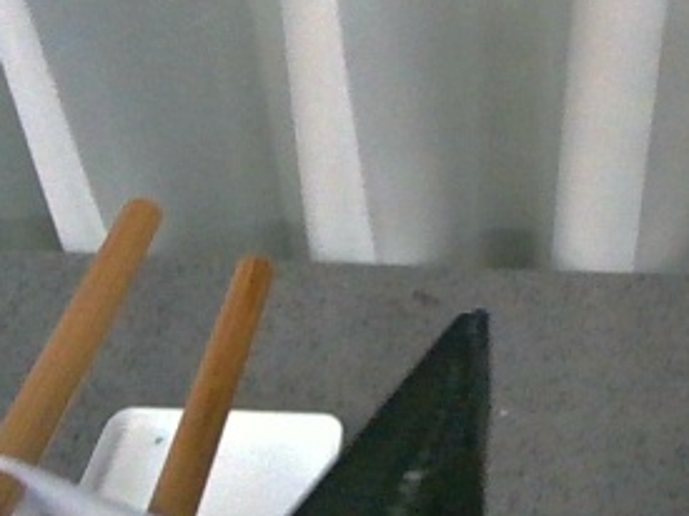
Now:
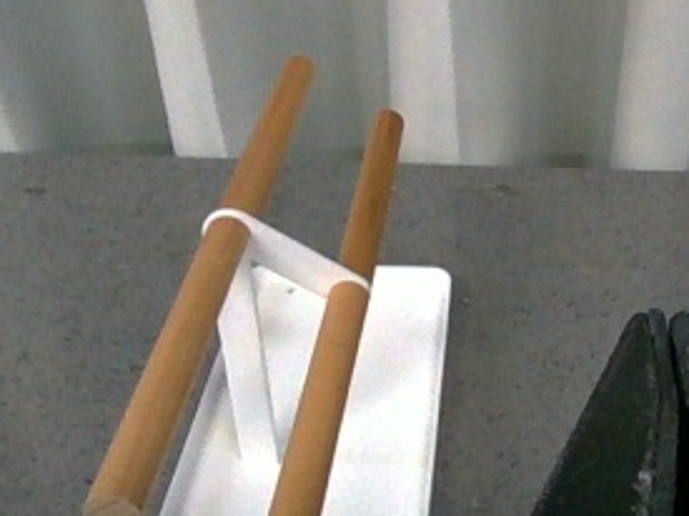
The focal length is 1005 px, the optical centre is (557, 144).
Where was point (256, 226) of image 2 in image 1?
[33, 475]
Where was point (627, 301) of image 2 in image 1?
[547, 455]
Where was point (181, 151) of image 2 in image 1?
[65, 243]
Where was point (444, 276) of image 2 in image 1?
[335, 425]
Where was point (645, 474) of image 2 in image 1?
on the gripper
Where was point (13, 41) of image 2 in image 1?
out of view
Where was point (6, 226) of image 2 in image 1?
out of view
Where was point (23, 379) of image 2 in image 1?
out of view
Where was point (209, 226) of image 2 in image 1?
out of view
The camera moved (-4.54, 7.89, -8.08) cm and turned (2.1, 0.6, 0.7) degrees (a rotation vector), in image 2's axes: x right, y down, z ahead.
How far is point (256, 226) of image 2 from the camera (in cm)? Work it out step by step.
Same point in image 1: (33, 475)
Lens distortion: small
Corrected for the turn = (33, 475) rotated by (-2.1, -0.6, -0.7) degrees = (17, 525)
Parallax in y = 525 - 226 = 299 px
Pixels from centre = 525 - 144 = 381 px
Depth = (focal length * move down - pixels from centre * move ahead) / parallax = (1005 * 7.89 - 381 * (-8.08)) / 299 = (7929.45 - (-3078.48)) / 299 = 11007.93 / 299 = 36.8 cm
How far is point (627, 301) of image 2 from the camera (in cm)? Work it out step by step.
Same point in image 1: (547, 455)
Lens distortion: small
Corrected for the turn = (547, 455) rotated by (-2.1, -0.6, -0.7) degrees = (540, 496)
Parallax in y = 496 - 301 = 195 px
Pixels from centre = 496 - 144 = 352 px
Depth = (focal length * move down - pixels from centre * move ahead) / parallax = (1005 * 7.89 - 352 * (-8.08)) / 195 = (7929.45 - (-2844.16)) / 195 = 10773.61 / 195 = 55.2 cm
